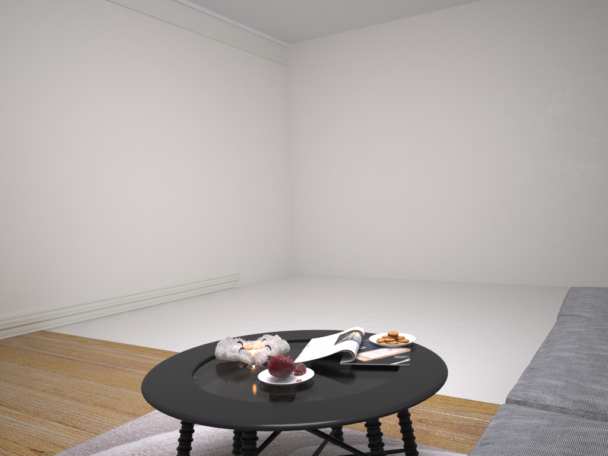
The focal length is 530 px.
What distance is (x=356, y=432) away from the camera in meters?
2.16

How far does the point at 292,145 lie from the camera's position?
7.39 metres

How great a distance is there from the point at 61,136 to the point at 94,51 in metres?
0.88

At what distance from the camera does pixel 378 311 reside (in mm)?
4684

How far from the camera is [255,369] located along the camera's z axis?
167cm

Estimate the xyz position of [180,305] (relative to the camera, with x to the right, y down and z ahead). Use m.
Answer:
(-1.46, 0.78, 5.30)

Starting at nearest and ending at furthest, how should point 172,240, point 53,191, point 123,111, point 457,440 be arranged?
point 457,440, point 53,191, point 123,111, point 172,240

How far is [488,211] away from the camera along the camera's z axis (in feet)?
19.8

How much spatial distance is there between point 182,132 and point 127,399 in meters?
3.60

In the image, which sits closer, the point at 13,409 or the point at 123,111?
the point at 13,409

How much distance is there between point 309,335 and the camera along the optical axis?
2.05 meters

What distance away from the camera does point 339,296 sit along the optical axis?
18.1ft

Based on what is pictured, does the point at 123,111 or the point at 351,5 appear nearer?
the point at 123,111

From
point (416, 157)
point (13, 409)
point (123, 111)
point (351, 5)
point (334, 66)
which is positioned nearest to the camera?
point (13, 409)

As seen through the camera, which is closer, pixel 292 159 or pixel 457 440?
pixel 457 440

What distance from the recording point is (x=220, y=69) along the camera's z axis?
6.18 m

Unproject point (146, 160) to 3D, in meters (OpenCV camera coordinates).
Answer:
(-1.78, -0.68, 5.25)

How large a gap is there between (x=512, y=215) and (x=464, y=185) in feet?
2.13

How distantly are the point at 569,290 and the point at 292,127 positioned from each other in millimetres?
5315

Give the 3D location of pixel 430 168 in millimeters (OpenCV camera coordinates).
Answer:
(1273, -722, 6369)

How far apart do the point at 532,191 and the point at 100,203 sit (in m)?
4.45

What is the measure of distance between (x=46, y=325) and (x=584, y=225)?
17.2 feet

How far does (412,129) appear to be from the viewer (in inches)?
254
